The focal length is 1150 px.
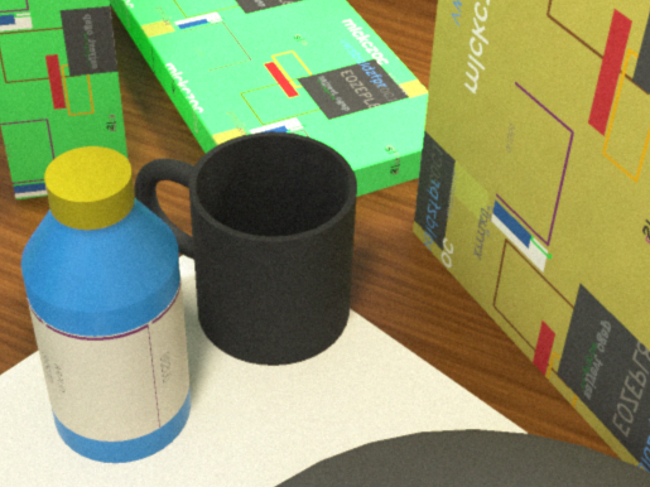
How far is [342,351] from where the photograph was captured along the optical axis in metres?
0.515

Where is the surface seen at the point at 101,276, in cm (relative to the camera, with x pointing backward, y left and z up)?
(-40.4, 7.9, -1.2)

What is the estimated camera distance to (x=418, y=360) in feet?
1.683

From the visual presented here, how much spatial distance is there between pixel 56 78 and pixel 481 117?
0.662 feet

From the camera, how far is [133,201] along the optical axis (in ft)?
1.332

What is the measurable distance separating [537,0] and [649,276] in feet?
0.359

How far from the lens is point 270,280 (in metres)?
0.471

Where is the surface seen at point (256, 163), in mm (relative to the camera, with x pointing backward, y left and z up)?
(-514, 31, 36)

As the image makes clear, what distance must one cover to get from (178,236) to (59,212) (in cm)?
13.8

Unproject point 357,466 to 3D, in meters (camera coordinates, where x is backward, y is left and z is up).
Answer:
(-0.447, -0.013, -0.087)

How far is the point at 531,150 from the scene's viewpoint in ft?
1.503

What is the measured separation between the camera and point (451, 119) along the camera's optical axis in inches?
19.86

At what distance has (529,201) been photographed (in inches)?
18.58

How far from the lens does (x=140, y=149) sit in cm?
61.5

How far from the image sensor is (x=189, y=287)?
0.542 meters
